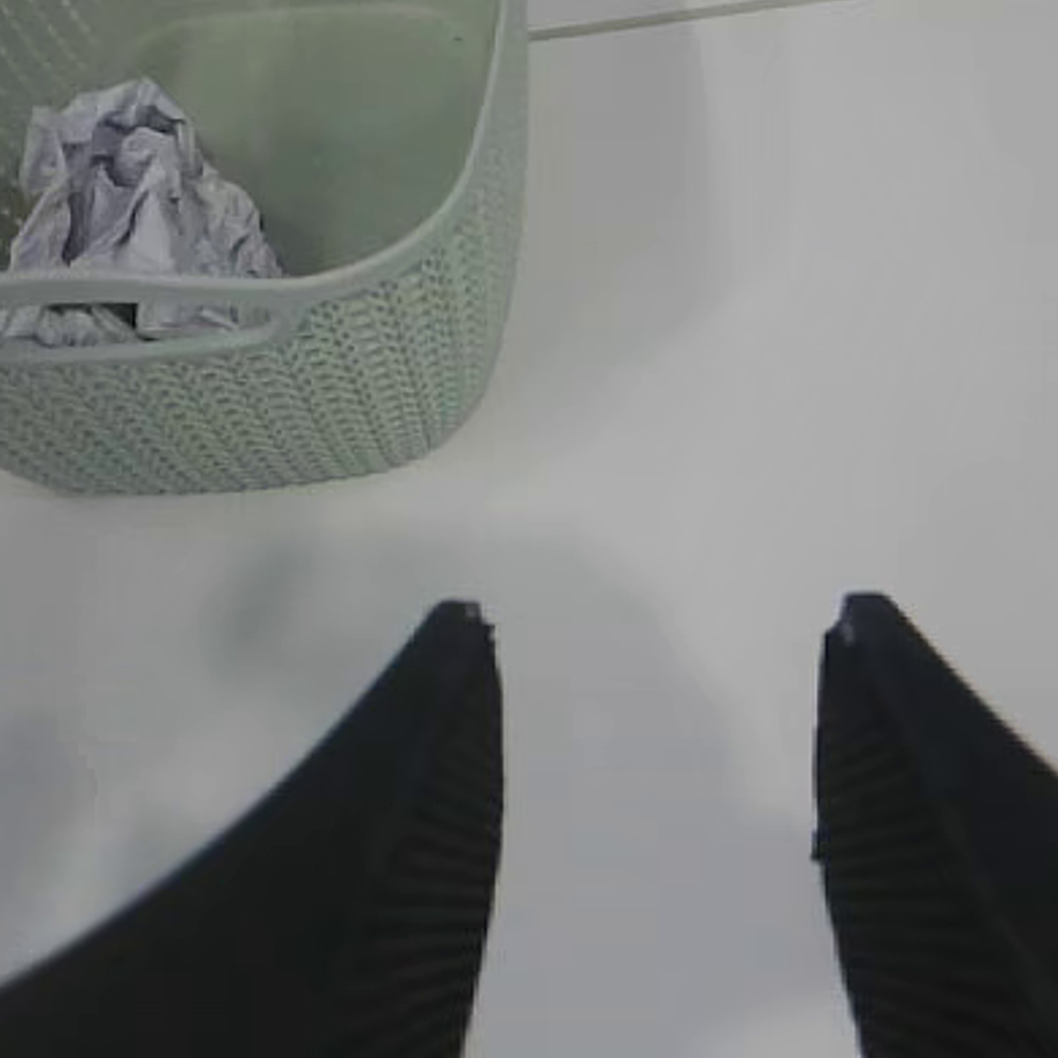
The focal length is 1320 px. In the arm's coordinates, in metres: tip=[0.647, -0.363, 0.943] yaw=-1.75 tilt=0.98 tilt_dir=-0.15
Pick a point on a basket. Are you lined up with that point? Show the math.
Basket: at (336, 382)
Going straight down, the gripper lands at: (677, 927)
Error right in the image: about -0.066 m
Error up in the image: about 0.098 m
Image right, in the arm's axes = (cos(yaw), sin(yaw)) = (cos(-1.75), sin(-1.75)) = (-0.178, -0.984)
Image up, in the arm's axes = (-sin(yaw), cos(yaw)) = (0.984, -0.178)
Move = error right * image right + error up * image up = -0.066 * (-0.178, -0.984) + 0.098 * (0.984, -0.178) = (0.108, 0.048) m
Target = tip + move = (0.647, -0.363) + (0.108, 0.048) = (0.755, -0.315) m
Distance to move = sqrt(0.108^2 + 0.048^2) = 0.118 m
Lined up (within 0.02 m)? 0.118 >= 0.02, so no
